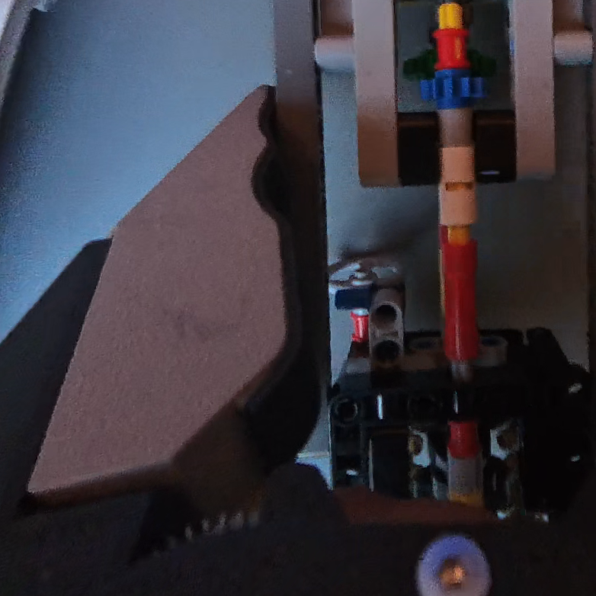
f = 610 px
(1) Which one's nearer, the spot at x=543, y=262 or the spot at x=76, y=277? Return JSON.
Solution: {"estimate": "spot at x=76, y=277"}
(2) I need to know: is the spot at x=289, y=540 nearer the camera than the spot at x=518, y=84 is? Return JSON.
Solution: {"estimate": true}
(3) Camera distance of the spot at x=33, y=86, in cm? Return JSON.
Solution: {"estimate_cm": 15.5}
(4) From the camera, how far is the spot at x=450, y=335, in cm? Return JSON.
Solution: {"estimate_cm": 12.9}
